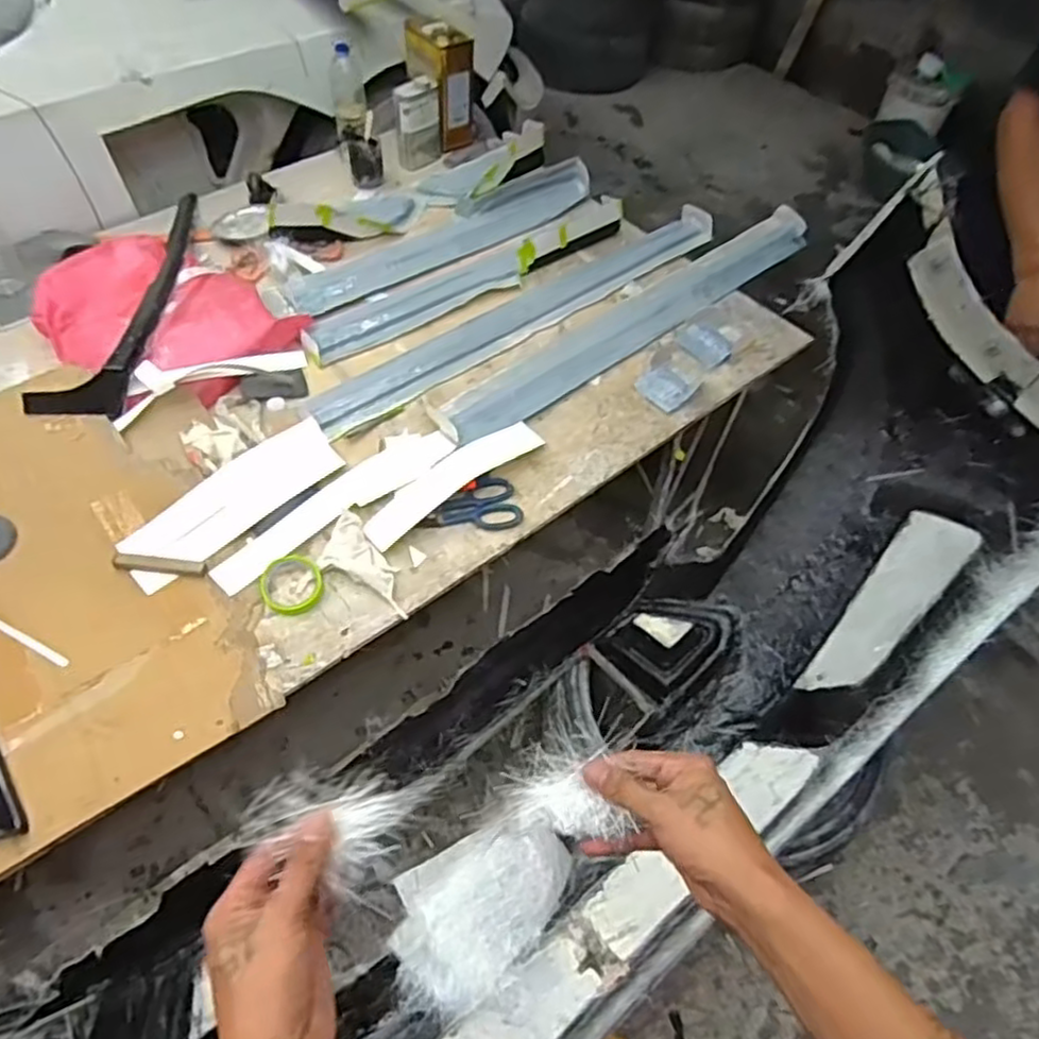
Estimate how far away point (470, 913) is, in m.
1.034
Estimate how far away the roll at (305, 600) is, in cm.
108.9
